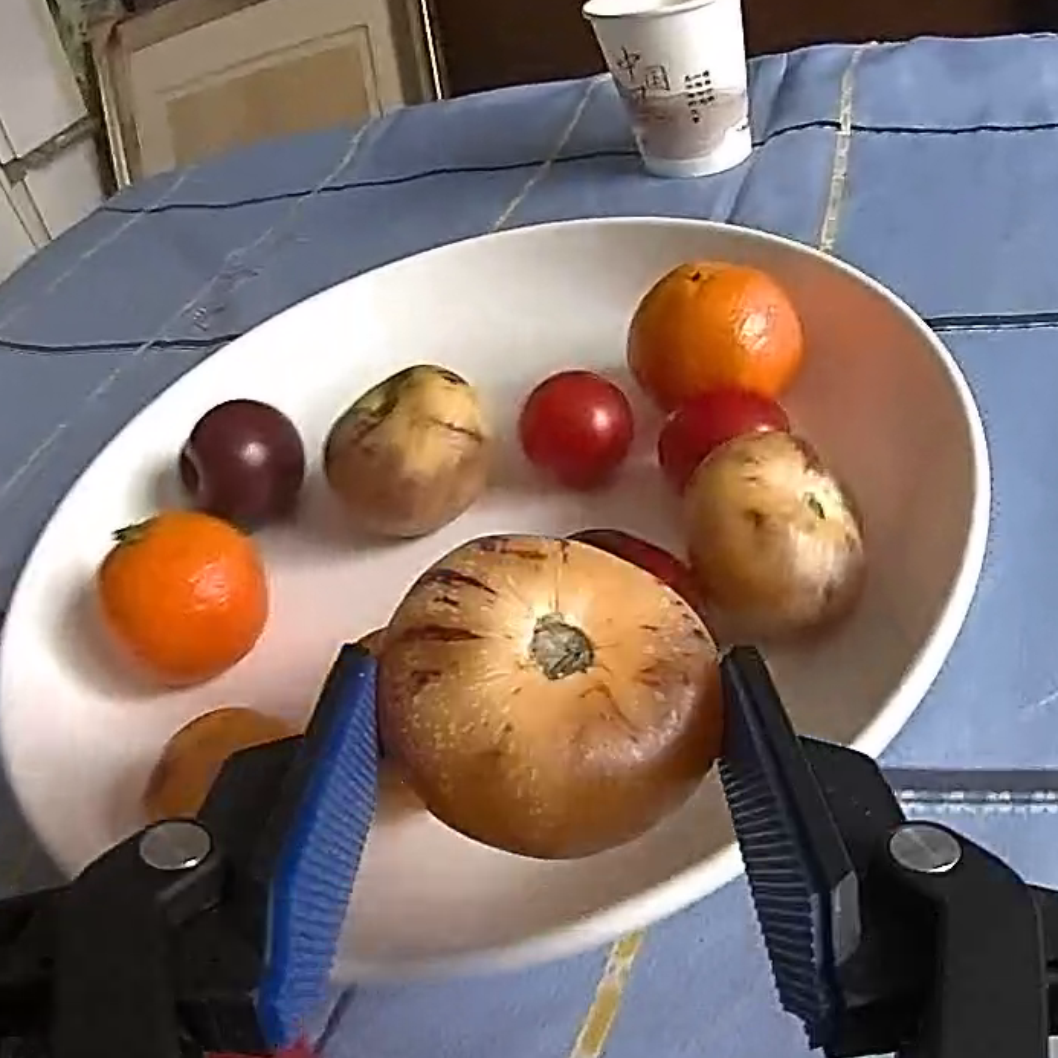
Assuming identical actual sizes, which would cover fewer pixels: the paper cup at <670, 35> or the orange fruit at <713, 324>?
the paper cup

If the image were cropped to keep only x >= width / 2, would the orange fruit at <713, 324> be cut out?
no

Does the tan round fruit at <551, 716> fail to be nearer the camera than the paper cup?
no

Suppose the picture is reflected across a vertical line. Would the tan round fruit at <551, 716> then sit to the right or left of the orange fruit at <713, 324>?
right

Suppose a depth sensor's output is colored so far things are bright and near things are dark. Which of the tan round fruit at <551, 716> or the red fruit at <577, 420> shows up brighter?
the red fruit

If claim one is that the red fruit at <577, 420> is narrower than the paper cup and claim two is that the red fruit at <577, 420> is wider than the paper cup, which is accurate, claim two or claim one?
claim one

